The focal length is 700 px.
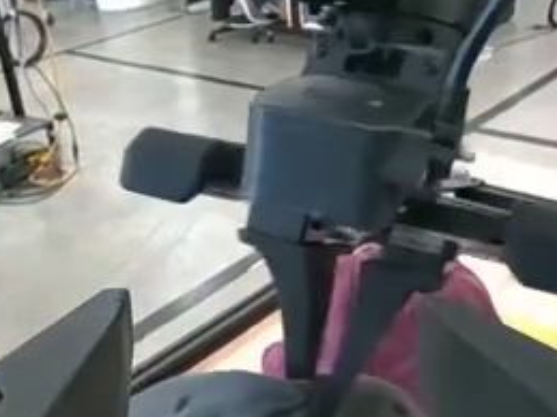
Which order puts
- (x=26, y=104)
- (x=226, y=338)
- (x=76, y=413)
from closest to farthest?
(x=76, y=413), (x=226, y=338), (x=26, y=104)

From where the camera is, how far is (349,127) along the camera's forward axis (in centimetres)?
19.5

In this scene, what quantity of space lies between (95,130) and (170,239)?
1.333 metres

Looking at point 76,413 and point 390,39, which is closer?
point 76,413

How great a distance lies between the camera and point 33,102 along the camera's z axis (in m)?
4.091

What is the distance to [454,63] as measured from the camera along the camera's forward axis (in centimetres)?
23.9

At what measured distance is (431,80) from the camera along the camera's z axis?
238 millimetres

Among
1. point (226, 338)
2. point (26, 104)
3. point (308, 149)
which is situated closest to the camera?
point (308, 149)

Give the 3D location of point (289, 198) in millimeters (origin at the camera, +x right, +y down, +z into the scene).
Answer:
(3, -3, 211)

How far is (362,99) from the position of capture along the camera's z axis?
0.218 m

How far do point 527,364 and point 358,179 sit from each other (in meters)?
0.119

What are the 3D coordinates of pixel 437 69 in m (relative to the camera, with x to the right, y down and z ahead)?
(0.053, -0.047, 0.241)

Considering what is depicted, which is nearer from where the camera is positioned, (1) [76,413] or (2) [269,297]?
(1) [76,413]

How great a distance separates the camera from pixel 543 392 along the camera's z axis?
0.076m

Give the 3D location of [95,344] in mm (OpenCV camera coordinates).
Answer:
(-22, 16, 82)

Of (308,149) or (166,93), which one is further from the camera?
(166,93)

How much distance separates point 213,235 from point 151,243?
0.821 ft

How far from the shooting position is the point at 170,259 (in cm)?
262.4

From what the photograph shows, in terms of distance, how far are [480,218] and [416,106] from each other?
55mm

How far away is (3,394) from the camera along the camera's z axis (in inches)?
2.71

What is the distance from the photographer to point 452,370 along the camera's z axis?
0.095 m

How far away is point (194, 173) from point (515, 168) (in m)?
0.741

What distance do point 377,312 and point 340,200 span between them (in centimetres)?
6.5
